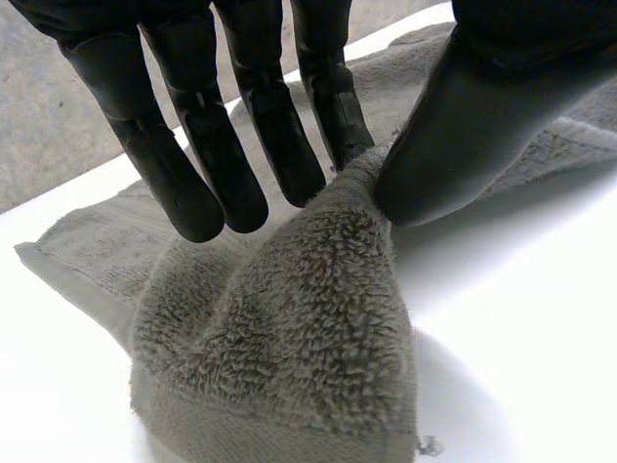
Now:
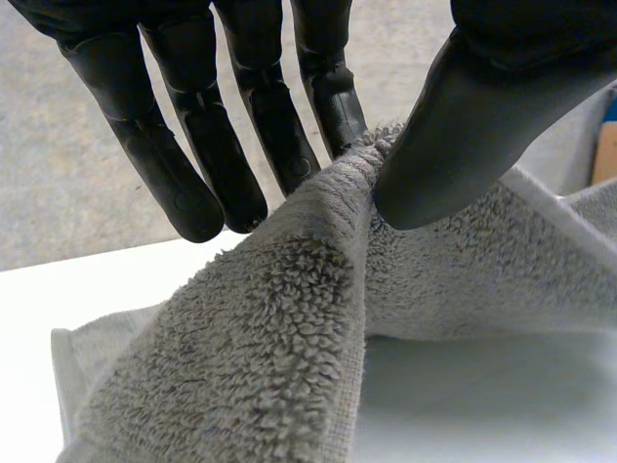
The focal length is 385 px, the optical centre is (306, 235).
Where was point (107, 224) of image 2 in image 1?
[46, 154]
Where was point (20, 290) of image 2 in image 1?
out of view
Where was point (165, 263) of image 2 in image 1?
[123, 173]
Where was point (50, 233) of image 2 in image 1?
out of view
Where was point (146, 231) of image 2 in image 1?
[93, 151]
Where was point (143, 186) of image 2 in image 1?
[65, 101]
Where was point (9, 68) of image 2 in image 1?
out of view
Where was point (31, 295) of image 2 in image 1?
out of view
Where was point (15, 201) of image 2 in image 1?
out of view
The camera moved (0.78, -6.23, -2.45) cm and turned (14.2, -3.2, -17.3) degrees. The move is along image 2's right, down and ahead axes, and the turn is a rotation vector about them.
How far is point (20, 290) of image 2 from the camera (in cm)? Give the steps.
Match in image 1: out of view, so can't triangulate
Depth by eye ≈ 50.0 cm
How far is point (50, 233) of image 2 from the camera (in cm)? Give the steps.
Match in image 1: out of view, so can't triangulate
Depth by eye ≈ 59.2 cm
